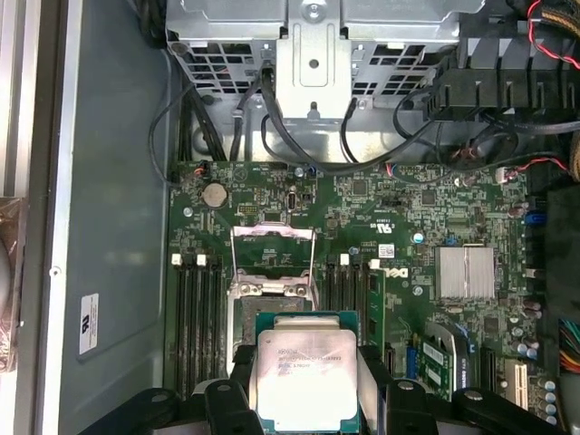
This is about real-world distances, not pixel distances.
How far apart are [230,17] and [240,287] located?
19.8cm

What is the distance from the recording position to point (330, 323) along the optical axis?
0.16 metres

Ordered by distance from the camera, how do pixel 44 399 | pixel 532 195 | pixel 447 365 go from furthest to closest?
pixel 532 195 → pixel 447 365 → pixel 44 399

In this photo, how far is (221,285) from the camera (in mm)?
301

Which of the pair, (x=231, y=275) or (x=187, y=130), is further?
(x=187, y=130)

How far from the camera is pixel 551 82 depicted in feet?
0.77

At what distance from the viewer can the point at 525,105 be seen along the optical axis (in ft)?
0.76

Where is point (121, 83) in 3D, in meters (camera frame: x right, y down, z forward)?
(-0.103, -0.086, 0.221)

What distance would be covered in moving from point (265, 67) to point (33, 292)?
0.635 feet

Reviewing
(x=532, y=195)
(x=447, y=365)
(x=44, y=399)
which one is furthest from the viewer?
(x=532, y=195)

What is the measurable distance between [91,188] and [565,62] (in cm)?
30.1

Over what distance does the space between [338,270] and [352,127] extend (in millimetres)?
129

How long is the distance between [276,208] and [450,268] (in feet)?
0.49

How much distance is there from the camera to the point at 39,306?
155 mm

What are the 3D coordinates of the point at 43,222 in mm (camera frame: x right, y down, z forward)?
(-108, 0, 157)

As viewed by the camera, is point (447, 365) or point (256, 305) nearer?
point (447, 365)

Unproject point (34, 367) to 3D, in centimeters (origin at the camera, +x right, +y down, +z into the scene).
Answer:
(-10.9, 6.3, 15.3)

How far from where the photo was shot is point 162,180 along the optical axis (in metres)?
0.30

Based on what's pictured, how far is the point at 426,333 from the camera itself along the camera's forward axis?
0.27 metres

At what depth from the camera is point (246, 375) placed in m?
0.13

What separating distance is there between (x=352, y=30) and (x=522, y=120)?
12.4 centimetres

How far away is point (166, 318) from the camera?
30.0cm

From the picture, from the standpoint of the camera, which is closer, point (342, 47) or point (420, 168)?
point (342, 47)
